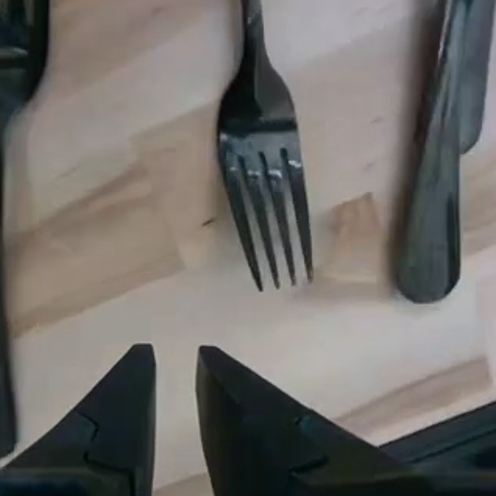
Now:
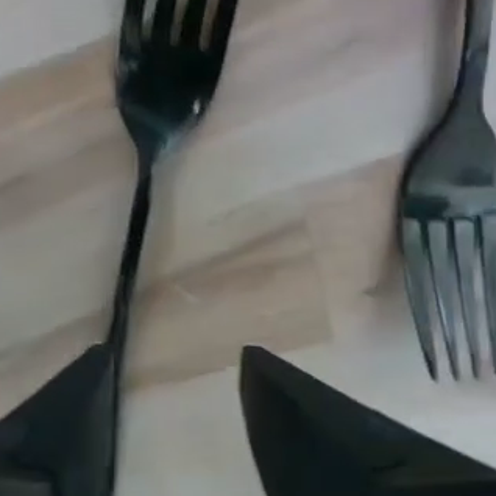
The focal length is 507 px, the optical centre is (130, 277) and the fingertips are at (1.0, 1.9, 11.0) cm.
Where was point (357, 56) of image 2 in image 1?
[163, 23]
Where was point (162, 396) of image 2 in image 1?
[44, 337]
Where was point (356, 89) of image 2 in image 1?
[166, 51]
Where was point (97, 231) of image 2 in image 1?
out of view
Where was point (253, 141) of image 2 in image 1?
[87, 101]
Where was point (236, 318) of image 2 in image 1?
[99, 258]
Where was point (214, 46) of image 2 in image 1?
[38, 20]
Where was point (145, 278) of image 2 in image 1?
[11, 232]
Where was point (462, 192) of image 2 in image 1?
[266, 132]
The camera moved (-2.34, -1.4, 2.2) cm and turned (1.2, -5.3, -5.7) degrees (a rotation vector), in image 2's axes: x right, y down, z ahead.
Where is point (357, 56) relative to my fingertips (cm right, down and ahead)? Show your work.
Match in image 1: (163, 23)
Lens distortion: small
Without the rotation = (163, 23) rotated by (-1.2, 5.3, 5.7) degrees = (235, 40)
Shift in x = 235 - 357 = -122 px
Pixels from centre = 235 - 130 = 105 px
Depth = (focal length · move right - pixels from centre · move ahead) / shift = (507 · (-2.34) - 105 · 2.2) / (-122) = (-1186.38 - 231) / (-122) = -1417.38 / (-122) = 11.6 cm
Right of the camera = (x - centre x) · depth / focal length = (357 - 130) · 11.6 / 507 = 5.2 cm
Down from the camera = (y - centre y) · depth / focal length = (56 - 277) · 11.6 / 507 = -5.1 cm
Offset = (right, down, depth) - fingertips = (5.2, -5.1, 11.6) - (1.0, 1.9, 11.0) = (4.2, -7.0, 0.6) cm
Between the fingers? no
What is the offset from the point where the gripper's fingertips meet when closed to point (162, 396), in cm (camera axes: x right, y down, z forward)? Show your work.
Match in image 1: (44, 337)
Lens distortion: small
Without the rotation = (44, 337) rotated by (-1.2, 5.3, 5.7) degrees = (85, 341)
Shift in x = 85 - 162 = -77 px
Pixels from centre = 85 - 130 = -45 px
Depth = (focal length · move right - pixels from centre · move ahead) / shift = (507 · (-2.34) - (-45) · 2.2) / (-77) = (-1186.38 - (-99)) / (-77) = -1087.38 / (-77) = 14.1 cm
Right of the camera = (x - centre x) · depth / focal length = (162 - 130) · 14.1 / 507 = 0.9 cm
Down from the camera = (y - centre y) · depth / focal length = (396 - 277) · 14.1 / 507 = 3.3 cm
Offset = (right, down, depth) - fingertips = (0.9, 3.3, 14.1) - (1.0, 1.9, 11.0) = (-0.1, 1.4, 3.1) cm
Between the fingers? no
